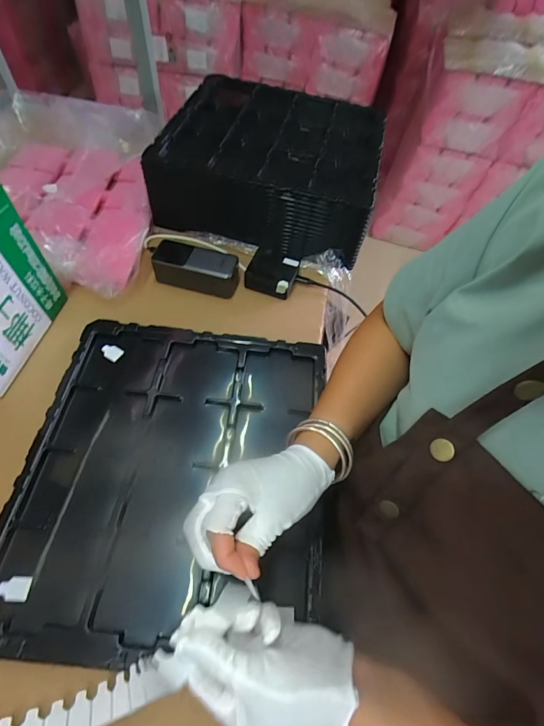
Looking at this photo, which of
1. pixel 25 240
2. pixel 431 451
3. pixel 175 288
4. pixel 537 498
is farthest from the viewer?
pixel 175 288

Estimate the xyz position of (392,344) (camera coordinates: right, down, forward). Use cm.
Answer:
(13.2, -2.0, 39.8)

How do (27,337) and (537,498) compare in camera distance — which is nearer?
(537,498)

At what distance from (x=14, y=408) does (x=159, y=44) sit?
179.6cm

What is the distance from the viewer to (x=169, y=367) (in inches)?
19.04

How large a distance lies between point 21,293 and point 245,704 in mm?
500

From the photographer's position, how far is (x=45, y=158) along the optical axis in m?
0.69

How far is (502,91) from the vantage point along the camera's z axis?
1295 mm

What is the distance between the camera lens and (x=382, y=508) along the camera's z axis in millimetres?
306

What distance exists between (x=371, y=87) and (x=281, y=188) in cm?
158.0

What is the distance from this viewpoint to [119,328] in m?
0.51

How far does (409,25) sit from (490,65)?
0.72 m

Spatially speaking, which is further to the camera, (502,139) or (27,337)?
(502,139)

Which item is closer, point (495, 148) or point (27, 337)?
point (27, 337)

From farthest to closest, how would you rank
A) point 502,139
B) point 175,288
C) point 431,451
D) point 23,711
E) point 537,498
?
1. point 502,139
2. point 175,288
3. point 23,711
4. point 431,451
5. point 537,498

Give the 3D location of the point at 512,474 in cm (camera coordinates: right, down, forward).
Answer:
(15.7, 7.3, 23.8)

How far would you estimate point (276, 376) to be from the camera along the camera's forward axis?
19.32 inches

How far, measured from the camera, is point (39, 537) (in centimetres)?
37.4

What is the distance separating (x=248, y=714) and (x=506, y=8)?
94.63 inches

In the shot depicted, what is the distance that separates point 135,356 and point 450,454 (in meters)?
0.40

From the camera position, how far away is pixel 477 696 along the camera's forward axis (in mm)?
211

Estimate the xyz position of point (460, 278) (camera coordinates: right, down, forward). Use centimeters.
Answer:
(14.0, -6.3, 27.0)

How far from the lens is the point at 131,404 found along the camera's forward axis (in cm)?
45.0
